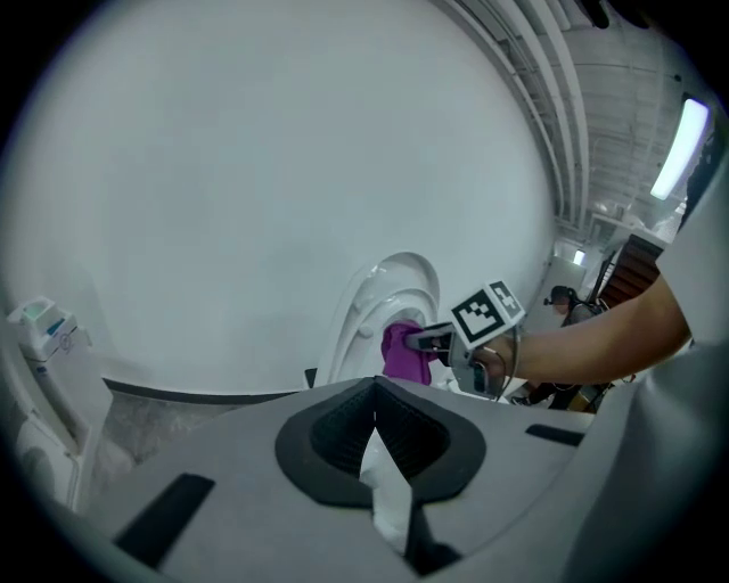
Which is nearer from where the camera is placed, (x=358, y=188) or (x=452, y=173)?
(x=358, y=188)

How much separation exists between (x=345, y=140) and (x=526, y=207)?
2.039 meters

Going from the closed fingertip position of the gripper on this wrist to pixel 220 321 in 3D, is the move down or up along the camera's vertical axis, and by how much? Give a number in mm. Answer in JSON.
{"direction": "down", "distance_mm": 72}

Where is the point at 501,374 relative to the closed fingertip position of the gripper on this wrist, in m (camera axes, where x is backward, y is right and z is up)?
(-0.091, 0.177, -0.068)

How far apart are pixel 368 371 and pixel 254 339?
1.688ft

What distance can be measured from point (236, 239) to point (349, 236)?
421mm

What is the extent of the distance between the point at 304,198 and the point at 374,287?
1.346ft

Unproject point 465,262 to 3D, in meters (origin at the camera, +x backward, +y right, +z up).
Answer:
(-1.152, 0.662, 0.201)

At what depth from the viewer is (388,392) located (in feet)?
0.295

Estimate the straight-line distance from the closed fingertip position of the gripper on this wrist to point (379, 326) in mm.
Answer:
313

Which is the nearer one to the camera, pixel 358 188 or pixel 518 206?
pixel 358 188

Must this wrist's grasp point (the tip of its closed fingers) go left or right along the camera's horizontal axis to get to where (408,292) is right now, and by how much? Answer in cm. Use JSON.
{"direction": "right", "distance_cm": 8.7}

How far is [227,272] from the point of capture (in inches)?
19.94

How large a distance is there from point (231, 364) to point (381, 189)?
3.402 ft

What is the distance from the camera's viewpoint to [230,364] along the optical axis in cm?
63.5

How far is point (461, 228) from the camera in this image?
0.995m

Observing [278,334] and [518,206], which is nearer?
[278,334]

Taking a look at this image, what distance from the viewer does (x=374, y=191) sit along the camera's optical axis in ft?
2.155

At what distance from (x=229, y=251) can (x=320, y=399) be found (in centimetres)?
64.5

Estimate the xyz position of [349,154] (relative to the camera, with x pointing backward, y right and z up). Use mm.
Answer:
(-546, -90, 510)

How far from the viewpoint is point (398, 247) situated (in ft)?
2.708

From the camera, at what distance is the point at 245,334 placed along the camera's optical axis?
62.5 centimetres

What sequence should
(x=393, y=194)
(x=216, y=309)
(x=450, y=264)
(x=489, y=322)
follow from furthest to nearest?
(x=450, y=264) > (x=393, y=194) > (x=216, y=309) > (x=489, y=322)

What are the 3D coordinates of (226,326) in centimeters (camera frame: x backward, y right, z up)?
(-57.1, -59.8, -14.7)

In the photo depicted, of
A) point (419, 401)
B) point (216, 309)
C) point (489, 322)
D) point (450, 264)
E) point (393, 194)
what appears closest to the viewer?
point (419, 401)

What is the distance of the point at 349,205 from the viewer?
2.084ft

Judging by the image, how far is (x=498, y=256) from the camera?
54.52 inches
